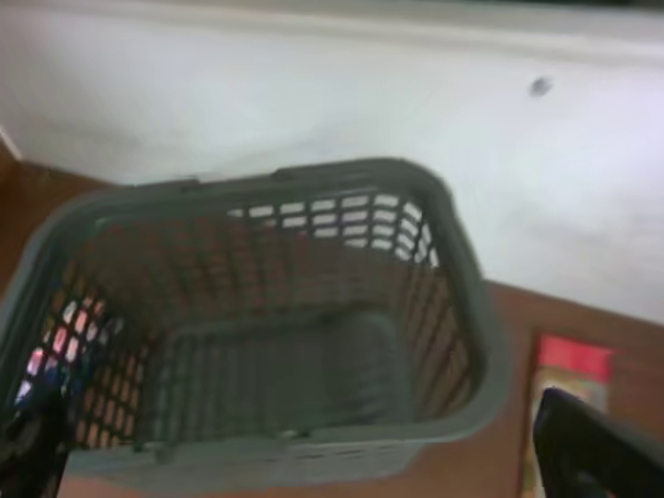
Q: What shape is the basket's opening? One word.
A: Rectangular
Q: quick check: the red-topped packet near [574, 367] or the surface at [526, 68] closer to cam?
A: Closer: the surface at [526, 68]
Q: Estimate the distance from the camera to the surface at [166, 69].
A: Somewhere near 0.652 m.
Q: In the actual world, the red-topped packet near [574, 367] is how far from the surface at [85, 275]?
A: Roughly 0.621 m in a straight line.
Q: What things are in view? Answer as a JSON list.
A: ["grey-green plastic basket", "item with a red top", "white wall or panel", "brown surface", "dark gripper fingers"]
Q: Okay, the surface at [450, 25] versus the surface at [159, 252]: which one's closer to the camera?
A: The nearer one is the surface at [450, 25].
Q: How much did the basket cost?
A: The photo doesn't show what the basket cost, so I can't tell.
